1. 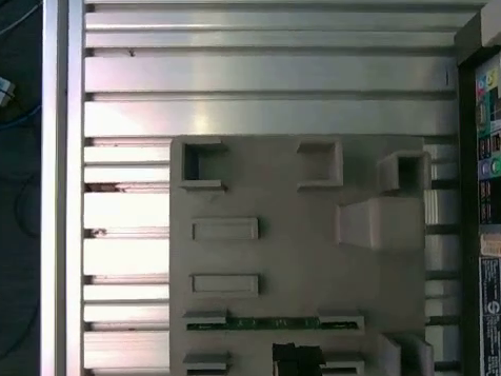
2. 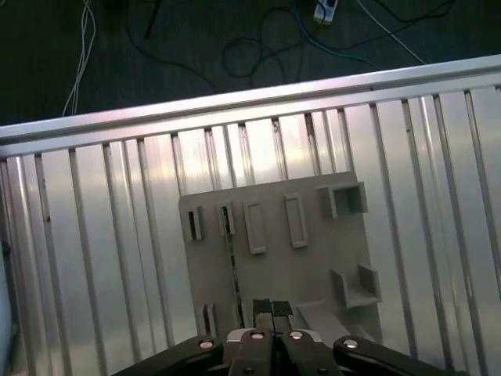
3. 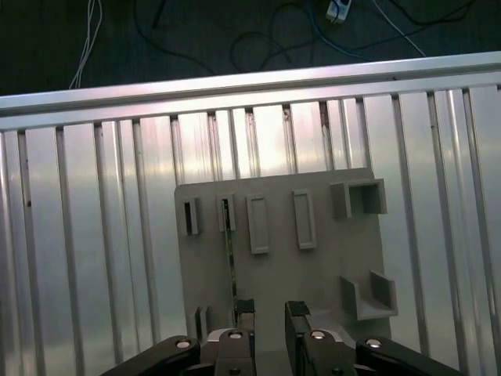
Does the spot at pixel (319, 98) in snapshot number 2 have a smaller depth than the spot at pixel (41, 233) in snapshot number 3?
no
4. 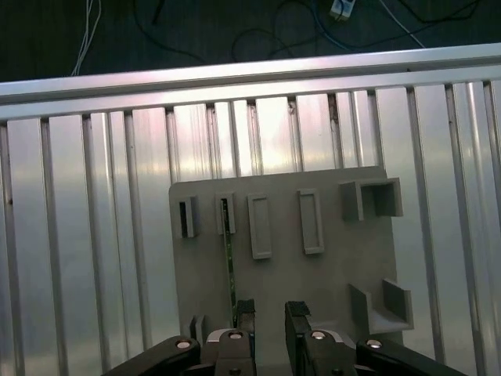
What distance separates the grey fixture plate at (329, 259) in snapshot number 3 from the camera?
31.6 cm
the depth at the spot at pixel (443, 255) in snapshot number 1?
35.3 cm
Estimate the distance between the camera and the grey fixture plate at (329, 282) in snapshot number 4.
28.9 cm
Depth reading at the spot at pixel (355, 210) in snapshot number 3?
32.0 cm
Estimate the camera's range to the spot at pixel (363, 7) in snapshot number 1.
37.5 cm
